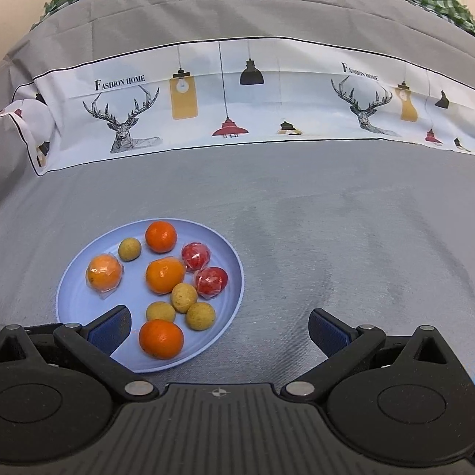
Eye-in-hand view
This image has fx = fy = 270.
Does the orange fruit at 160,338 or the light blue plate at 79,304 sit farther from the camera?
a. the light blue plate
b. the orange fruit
a.

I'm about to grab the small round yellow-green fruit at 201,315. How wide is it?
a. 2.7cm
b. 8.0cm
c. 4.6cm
a.

